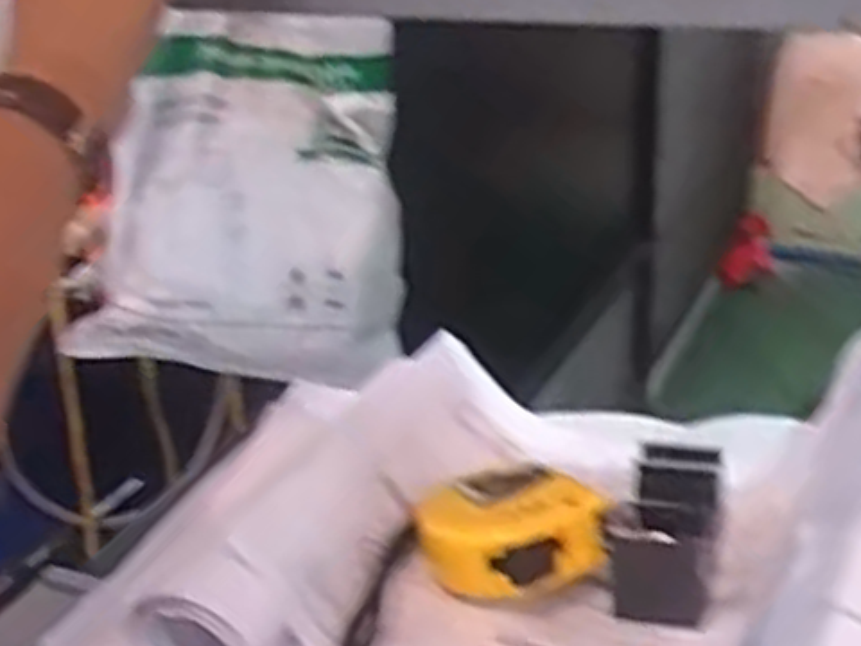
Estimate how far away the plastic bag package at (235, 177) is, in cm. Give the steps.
Endpoints: (247, 13), (247, 379)
Physical span ≈ 24.3 cm
Span in pixels = 379 - 13 = 366 px
Focal length ≈ 1210 px
Depth = focal length × physical span / span in pixels = 1210 × 24.3 / 366 = 80.3 cm
